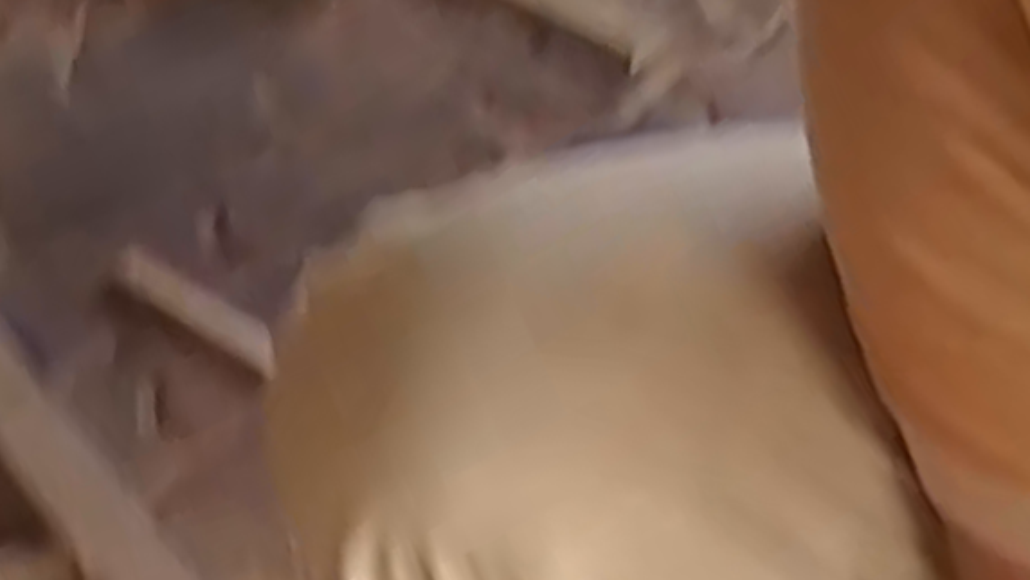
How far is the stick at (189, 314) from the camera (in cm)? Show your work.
Edges: (116, 258), (274, 357)
True span ~ 11.8 cm
Span in the image = sqrt((274 - 116)**2 + (357 - 258)**2) = 186 px
Focal length ~ 1400 px
Depth = focal length * true span / span in the image = 1400 * 11.8 / 186 = 88.8 cm
